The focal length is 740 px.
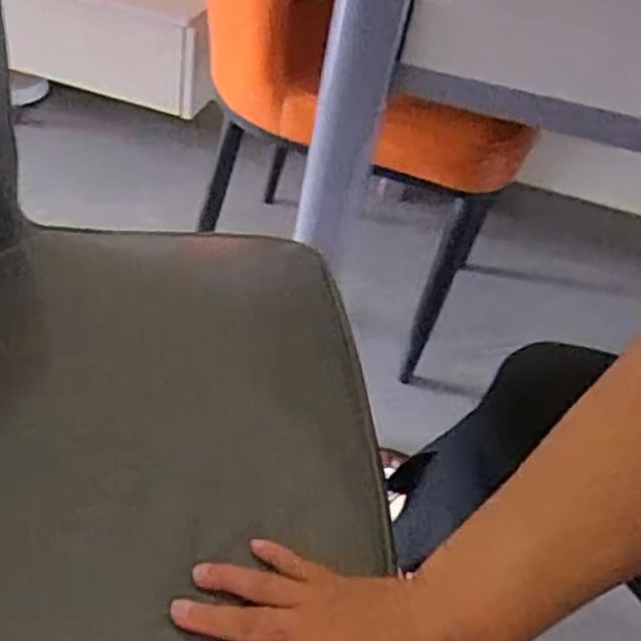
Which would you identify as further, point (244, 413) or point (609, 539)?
point (244, 413)

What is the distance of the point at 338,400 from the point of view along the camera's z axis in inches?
32.90

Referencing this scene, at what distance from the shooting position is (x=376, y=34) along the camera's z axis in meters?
0.700

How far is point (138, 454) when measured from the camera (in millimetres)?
770

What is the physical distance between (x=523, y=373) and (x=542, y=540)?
11.63 inches

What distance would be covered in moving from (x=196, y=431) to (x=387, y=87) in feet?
1.328

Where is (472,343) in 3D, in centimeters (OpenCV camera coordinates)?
(27.1, 3.9, 149.2)

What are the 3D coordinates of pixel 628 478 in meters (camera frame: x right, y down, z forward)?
(0.144, 0.076, 0.401)

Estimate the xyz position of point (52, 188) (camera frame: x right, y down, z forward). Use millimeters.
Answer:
(-598, -294, 1550)

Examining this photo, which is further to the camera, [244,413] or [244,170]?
[244,170]

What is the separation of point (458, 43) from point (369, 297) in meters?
0.985

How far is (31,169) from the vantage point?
155.0 centimetres

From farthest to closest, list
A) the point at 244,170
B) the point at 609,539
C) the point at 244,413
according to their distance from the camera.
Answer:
1. the point at 244,170
2. the point at 244,413
3. the point at 609,539

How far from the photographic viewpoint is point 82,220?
1.598 m

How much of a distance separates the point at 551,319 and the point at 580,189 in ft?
1.052

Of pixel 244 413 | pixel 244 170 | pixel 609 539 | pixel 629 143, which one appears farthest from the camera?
pixel 244 170

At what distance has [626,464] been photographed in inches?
15.80

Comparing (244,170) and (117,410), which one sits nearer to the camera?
(117,410)

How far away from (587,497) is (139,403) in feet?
1.569

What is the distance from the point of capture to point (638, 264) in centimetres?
170.7

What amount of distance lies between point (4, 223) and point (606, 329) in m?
1.311

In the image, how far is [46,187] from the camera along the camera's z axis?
1.544 metres

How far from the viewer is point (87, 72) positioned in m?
1.404
